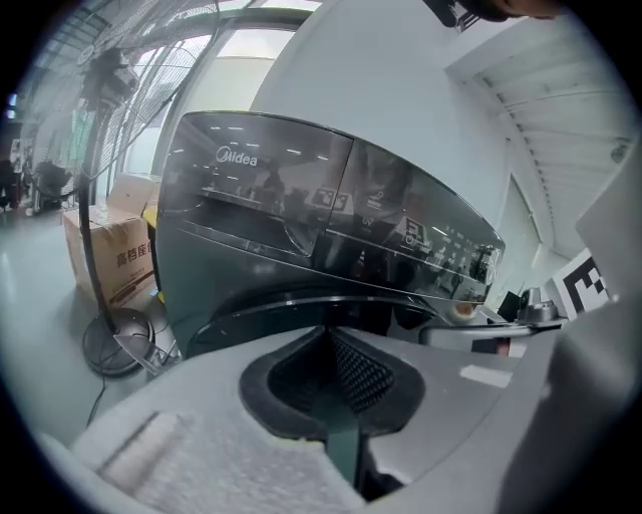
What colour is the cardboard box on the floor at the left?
The cardboard box is brown.
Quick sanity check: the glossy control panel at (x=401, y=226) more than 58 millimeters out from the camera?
yes
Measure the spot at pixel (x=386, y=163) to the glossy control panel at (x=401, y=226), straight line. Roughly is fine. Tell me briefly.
They're about 61 millimeters apart.
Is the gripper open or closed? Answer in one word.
Closed
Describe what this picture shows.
A wide-angle view over a gripper shows a glossy dark Midea appliance in a bright indoor space, with a standing fan and a cardboard box to the left.
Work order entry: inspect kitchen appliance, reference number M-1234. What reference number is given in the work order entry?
The reference number is M-1234.
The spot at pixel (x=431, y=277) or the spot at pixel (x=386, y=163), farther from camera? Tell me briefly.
The spot at pixel (x=431, y=277) is more distant.
